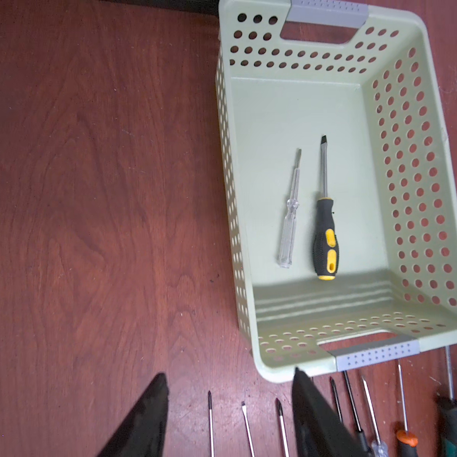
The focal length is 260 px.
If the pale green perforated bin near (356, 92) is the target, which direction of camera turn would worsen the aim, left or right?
Left.
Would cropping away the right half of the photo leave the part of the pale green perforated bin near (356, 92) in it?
No.
